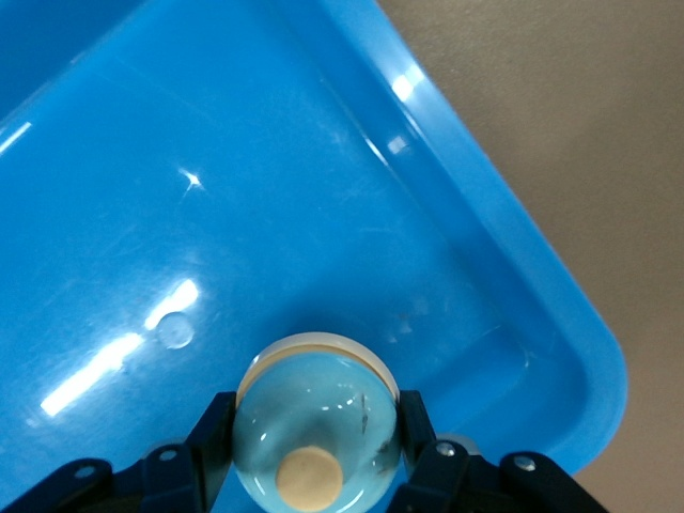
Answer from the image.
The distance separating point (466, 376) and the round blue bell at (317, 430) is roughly 8.1 centimeters.
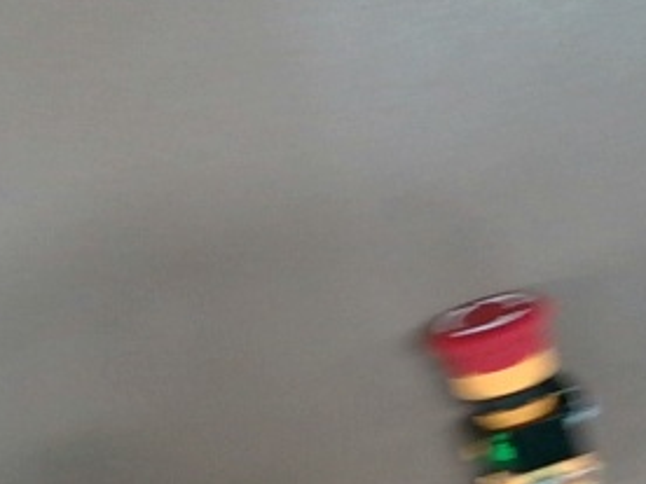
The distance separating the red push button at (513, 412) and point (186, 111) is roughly 14.9 centimeters.
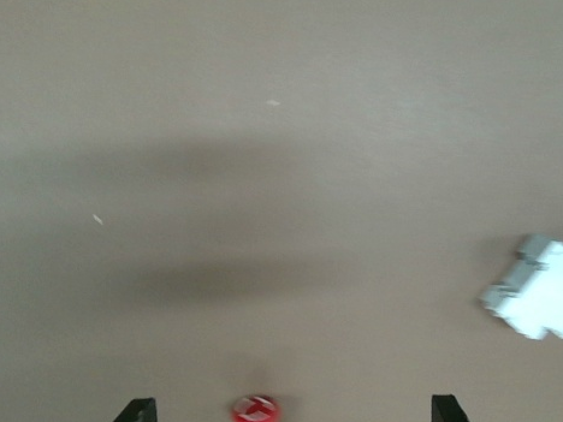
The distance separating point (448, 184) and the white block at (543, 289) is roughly 11.3 centimeters.
